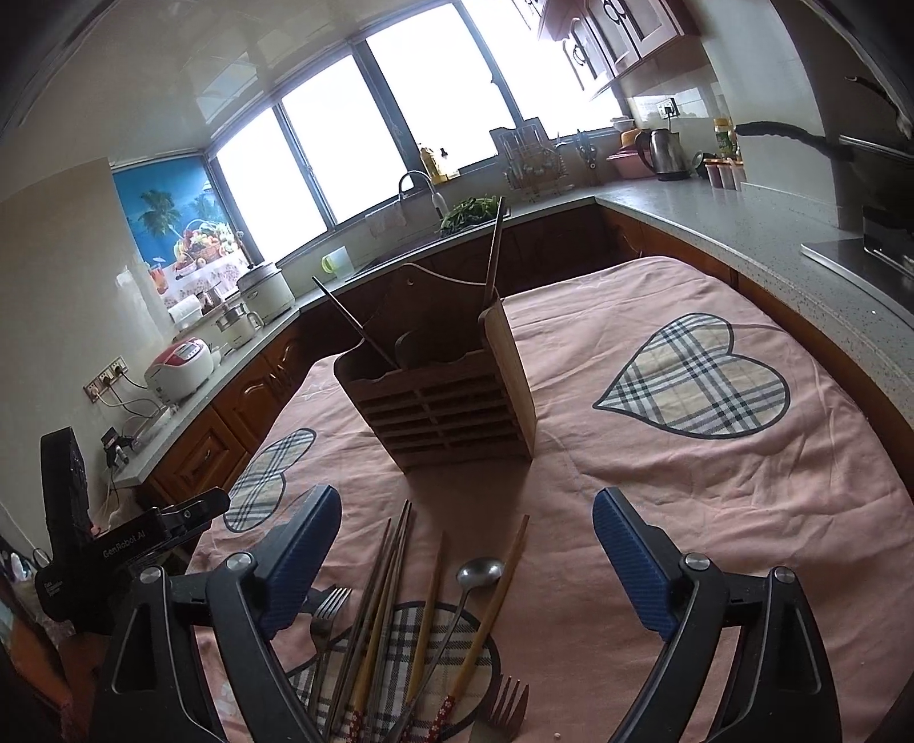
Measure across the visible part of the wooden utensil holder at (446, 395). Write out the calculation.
Real size: about 18.4 cm
Edges: (423, 269), (441, 463)
Size in the image = sqrt((441 - 423)^2 + (463 - 269)^2) = 195 px
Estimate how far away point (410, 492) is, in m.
0.335
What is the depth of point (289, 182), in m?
1.859
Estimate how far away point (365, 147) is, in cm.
173.5
